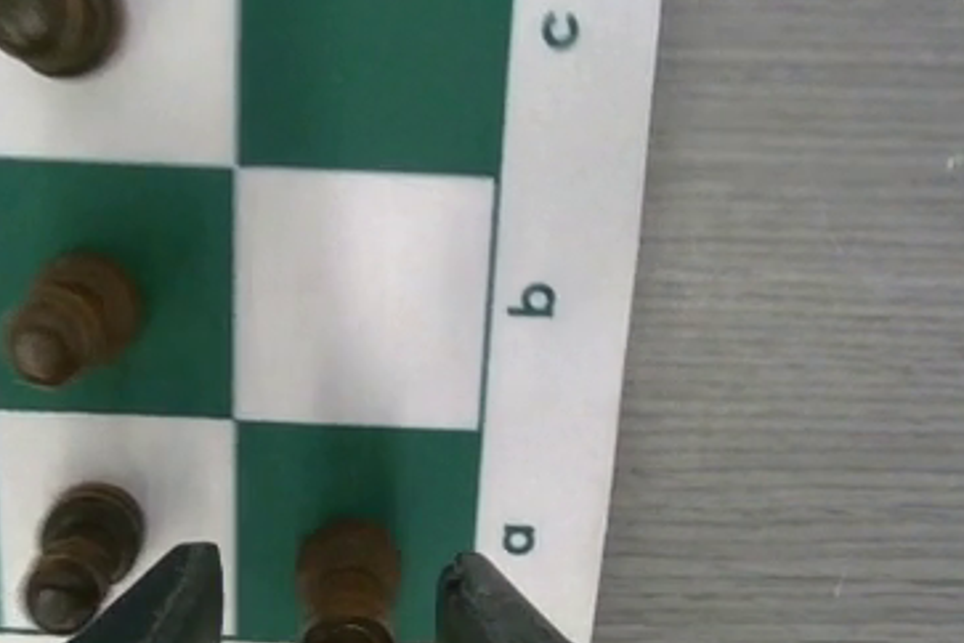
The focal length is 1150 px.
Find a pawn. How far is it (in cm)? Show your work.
Position in the image: (346, 561)
Endpoints: (304, 611), (391, 611)
Size in the image = 391 - 304 = 87 px
Actual size ≈ 1.2 cm
Depth = focal length × actual size / size in the image = 1150 × 1.2 / 87 = 15.9 cm
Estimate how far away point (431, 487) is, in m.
0.177
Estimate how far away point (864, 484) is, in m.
0.178
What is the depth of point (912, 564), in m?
0.183
